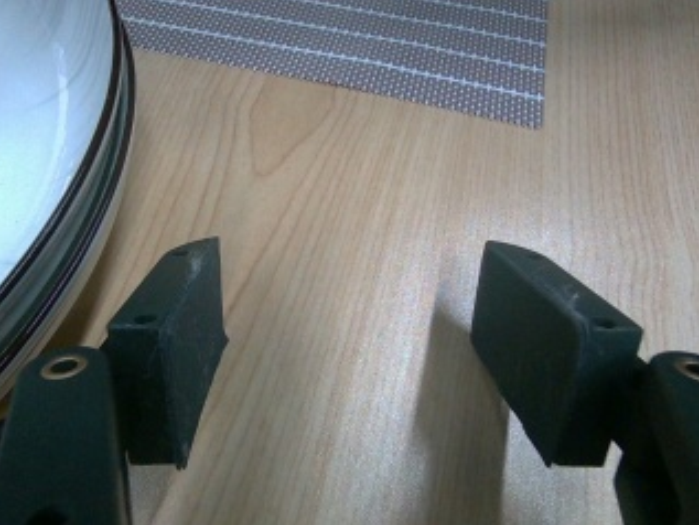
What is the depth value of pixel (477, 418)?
About 4.0 in from the camera.
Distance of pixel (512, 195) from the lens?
I'd say 5.1 in.
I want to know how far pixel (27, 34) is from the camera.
The depth is 4.6 in.
